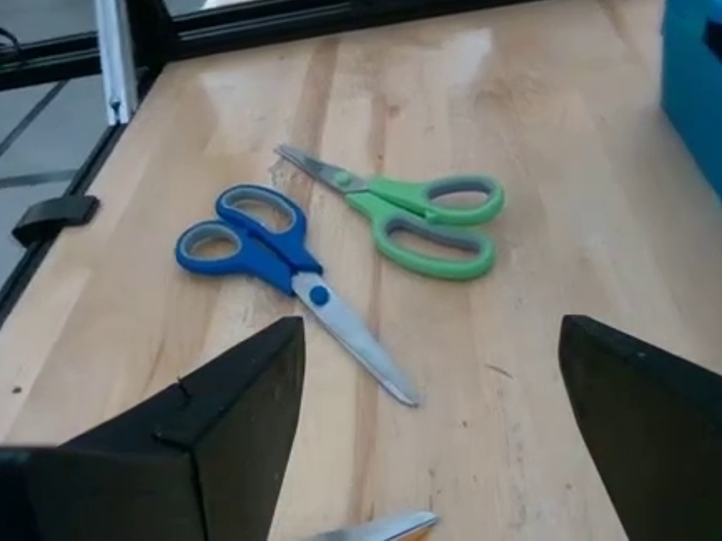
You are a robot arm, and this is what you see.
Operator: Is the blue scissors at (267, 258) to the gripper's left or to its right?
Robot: Left.
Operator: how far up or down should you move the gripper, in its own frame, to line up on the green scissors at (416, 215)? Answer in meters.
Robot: 0.038m down.
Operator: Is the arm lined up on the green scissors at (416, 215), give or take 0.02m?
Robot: No.
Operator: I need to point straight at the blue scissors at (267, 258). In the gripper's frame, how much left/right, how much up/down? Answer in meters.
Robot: 0.074m left / 0.061m down.
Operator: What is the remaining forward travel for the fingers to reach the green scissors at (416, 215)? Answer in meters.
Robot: 0.201m.
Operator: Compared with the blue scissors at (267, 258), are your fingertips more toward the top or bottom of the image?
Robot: Bottom.
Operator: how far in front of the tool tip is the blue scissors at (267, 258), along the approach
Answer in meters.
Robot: 0.191m.
